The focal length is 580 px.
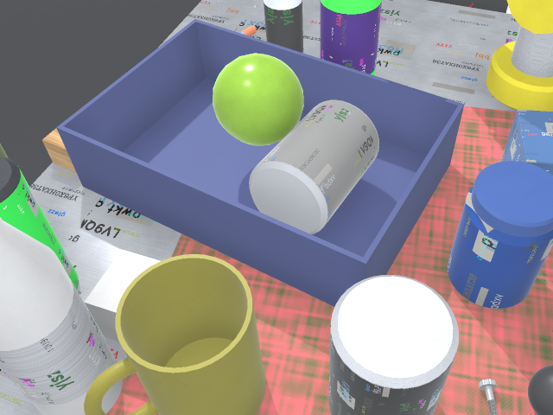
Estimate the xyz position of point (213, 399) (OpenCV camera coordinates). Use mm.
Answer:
(-38, 117, 357)

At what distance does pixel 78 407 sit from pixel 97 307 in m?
0.07

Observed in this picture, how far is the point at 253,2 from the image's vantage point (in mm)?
790

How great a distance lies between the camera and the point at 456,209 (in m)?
0.53

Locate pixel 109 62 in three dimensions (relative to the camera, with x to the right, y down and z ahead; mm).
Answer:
(-643, -558, 2275)

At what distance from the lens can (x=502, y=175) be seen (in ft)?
1.34

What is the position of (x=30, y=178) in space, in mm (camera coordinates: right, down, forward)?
(-773, -91, 1875)

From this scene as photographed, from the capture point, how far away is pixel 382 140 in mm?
590

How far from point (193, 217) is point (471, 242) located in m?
0.23

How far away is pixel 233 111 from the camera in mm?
492

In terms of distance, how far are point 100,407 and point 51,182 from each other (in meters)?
0.30

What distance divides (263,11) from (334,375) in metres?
0.56

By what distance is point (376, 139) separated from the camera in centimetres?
51.1

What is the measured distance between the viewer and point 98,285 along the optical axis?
1.425ft

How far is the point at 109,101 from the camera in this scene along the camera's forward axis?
556 mm

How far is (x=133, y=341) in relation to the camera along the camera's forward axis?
1.223ft

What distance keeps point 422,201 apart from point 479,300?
10.2cm
